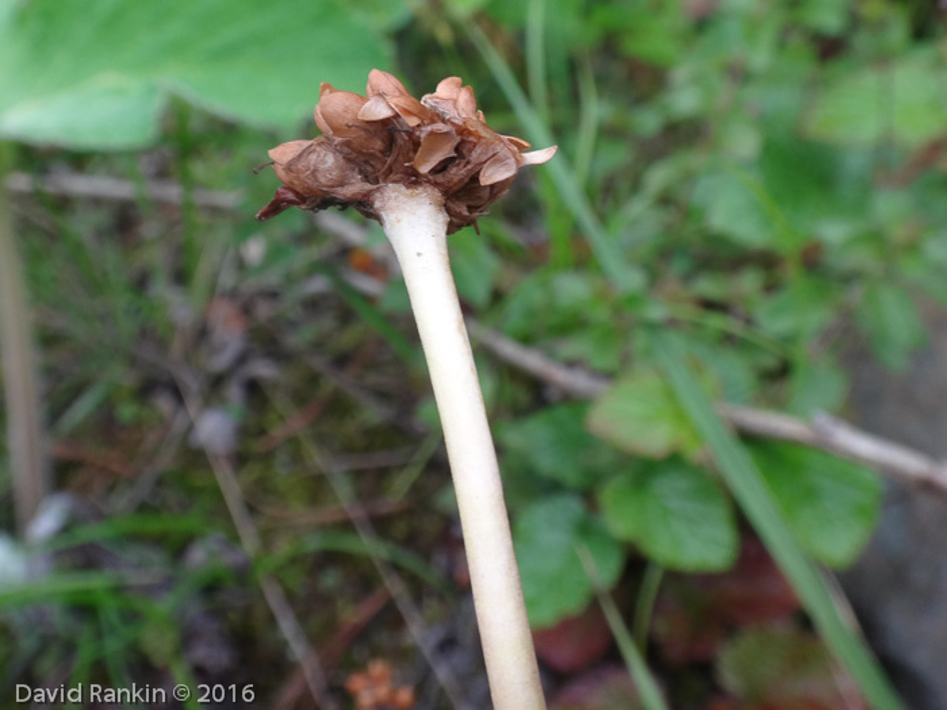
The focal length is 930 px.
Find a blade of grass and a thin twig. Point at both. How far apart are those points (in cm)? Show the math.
Blade of grass: pixel (558, 171), depth ~ 16.2 cm
Thin twig: pixel (253, 552), depth ~ 19.0 cm
Offset in the image plane ~ 9.3 cm
Depth offset = 19.0 - 16.2 = 2.8 cm
Straight-line distance = sqrt(offset in the image plane**2 + depth offset**2) = sqrt(9.3**2 + 2.8**2) = 9.7 cm
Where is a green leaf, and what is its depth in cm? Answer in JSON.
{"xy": [673, 515], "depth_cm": 15.7}
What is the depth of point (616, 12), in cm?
21.0
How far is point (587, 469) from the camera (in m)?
0.17
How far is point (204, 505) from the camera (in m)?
0.20
